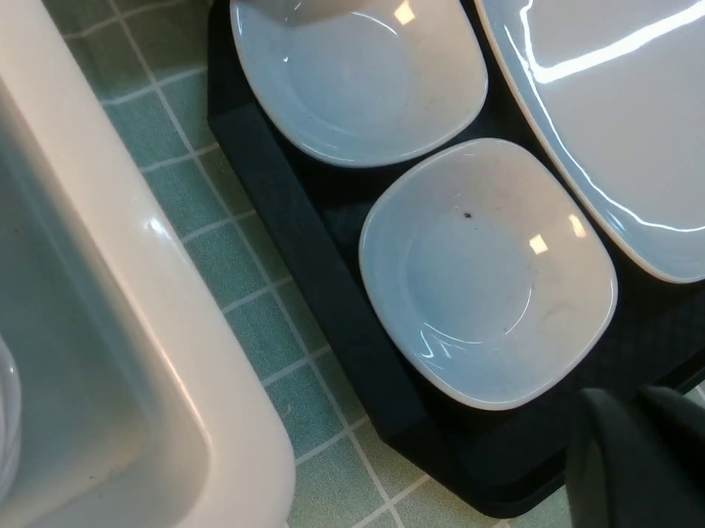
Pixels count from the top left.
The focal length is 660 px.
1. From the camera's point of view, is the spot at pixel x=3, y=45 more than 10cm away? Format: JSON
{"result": true}
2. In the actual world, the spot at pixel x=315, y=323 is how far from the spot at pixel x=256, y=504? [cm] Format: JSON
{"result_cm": 16.4}
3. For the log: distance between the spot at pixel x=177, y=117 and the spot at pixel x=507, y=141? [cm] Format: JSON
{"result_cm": 17.3}
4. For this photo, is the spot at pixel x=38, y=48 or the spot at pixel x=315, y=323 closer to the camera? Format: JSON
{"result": "spot at pixel x=38, y=48"}
